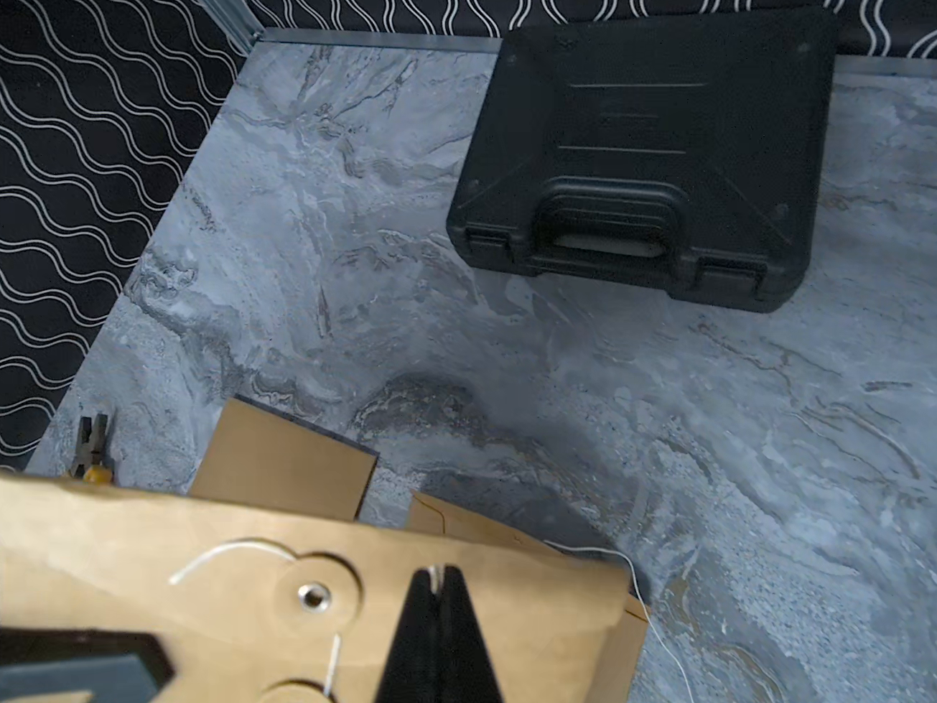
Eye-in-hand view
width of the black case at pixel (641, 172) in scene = 23.2 cm
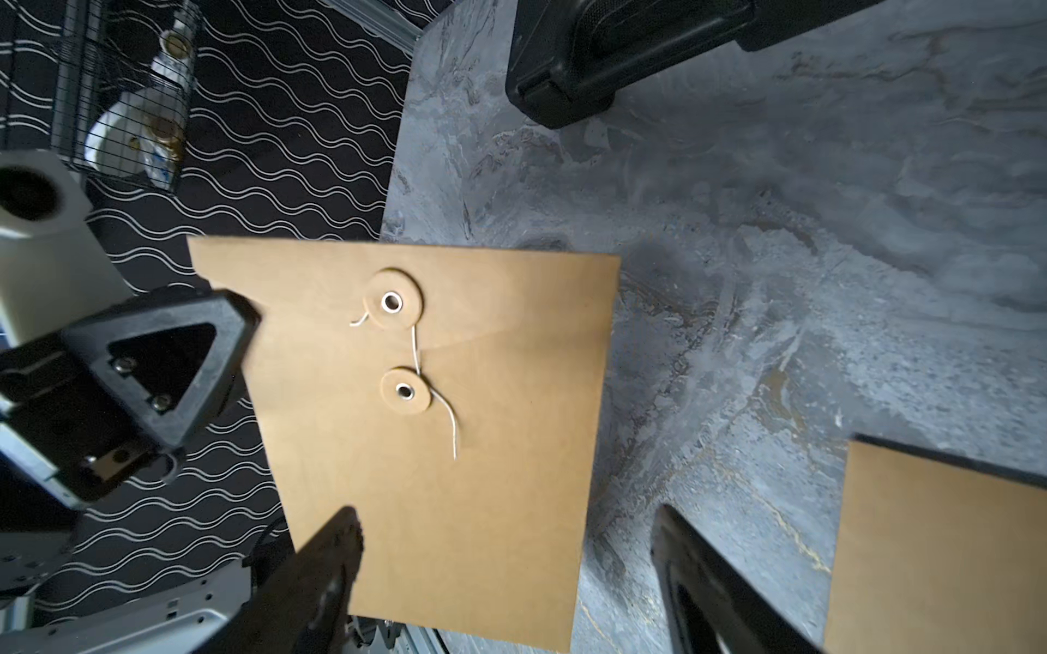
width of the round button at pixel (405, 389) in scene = 2.3 cm
